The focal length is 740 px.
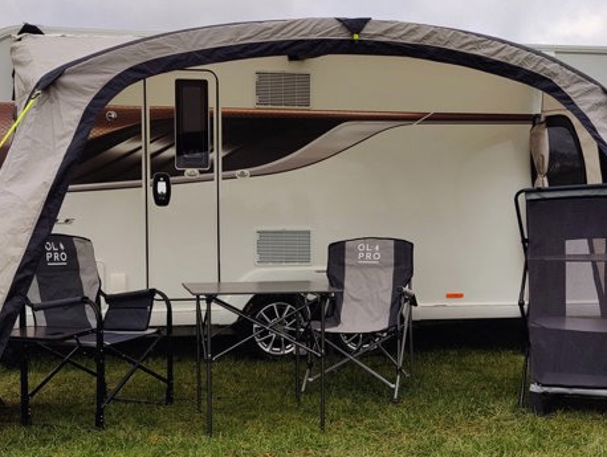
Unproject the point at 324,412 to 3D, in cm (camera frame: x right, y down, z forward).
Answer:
(11, 94, 376)

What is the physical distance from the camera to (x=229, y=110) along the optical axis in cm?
521

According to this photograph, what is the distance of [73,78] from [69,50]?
685 mm

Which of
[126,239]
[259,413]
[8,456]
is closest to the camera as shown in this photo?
[8,456]

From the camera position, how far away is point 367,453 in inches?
132

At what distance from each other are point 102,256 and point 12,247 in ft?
5.95

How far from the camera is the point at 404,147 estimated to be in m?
5.43

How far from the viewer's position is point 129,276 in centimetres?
507

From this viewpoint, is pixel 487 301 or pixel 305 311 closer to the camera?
pixel 305 311

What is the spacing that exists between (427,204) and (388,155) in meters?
0.46

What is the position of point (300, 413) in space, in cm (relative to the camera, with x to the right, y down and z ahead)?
(-2, 102, 404)

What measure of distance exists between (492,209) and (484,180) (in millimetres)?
224

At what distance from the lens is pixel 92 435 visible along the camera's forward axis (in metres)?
3.62

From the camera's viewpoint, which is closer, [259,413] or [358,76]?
[259,413]

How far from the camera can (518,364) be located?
529cm

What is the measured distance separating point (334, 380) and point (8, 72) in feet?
9.82

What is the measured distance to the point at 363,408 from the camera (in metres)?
4.12

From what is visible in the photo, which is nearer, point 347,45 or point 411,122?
point 347,45

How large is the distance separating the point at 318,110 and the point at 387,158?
1.99 ft

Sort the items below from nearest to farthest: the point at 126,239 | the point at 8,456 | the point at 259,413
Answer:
the point at 8,456 → the point at 259,413 → the point at 126,239

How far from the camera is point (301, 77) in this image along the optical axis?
17.4 ft

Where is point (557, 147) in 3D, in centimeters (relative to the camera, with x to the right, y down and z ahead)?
(187, -59, 550)

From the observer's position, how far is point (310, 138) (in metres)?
5.31
